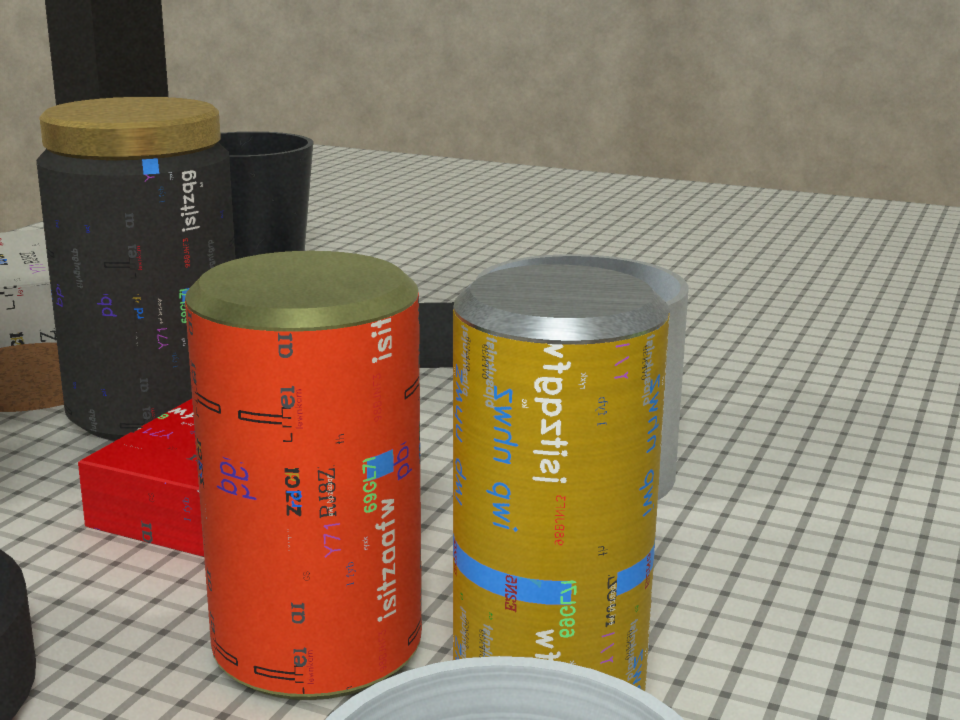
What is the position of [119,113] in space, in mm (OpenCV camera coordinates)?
(-149, -102, 522)

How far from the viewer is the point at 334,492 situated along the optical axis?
0.35m

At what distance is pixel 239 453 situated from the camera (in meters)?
0.35

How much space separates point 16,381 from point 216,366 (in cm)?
30.4

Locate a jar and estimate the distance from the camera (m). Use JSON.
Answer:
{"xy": [130, 248], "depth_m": 0.513}

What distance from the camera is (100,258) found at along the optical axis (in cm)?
51.5

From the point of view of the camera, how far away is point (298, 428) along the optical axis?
340 millimetres

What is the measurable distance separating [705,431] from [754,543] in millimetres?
104

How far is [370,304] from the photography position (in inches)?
13.39

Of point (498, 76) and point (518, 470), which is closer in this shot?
point (518, 470)

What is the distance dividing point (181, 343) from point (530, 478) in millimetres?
275

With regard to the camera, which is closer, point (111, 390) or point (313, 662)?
point (313, 662)

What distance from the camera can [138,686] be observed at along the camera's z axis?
14.98 inches

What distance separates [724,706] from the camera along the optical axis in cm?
37.4

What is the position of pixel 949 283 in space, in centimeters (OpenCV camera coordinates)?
(29.3, -4.8, 78.8)

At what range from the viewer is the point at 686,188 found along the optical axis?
1.04m

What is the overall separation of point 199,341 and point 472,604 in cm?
10.3

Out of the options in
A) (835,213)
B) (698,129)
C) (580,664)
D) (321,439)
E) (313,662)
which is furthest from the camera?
(698,129)
